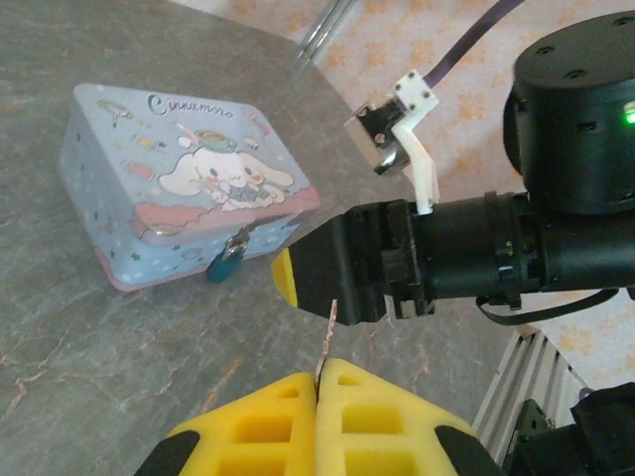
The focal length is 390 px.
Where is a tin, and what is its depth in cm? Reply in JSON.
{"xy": [150, 198], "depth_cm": 23.8}
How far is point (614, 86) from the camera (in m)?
0.127
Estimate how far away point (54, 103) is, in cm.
33.3
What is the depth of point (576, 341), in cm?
66.3
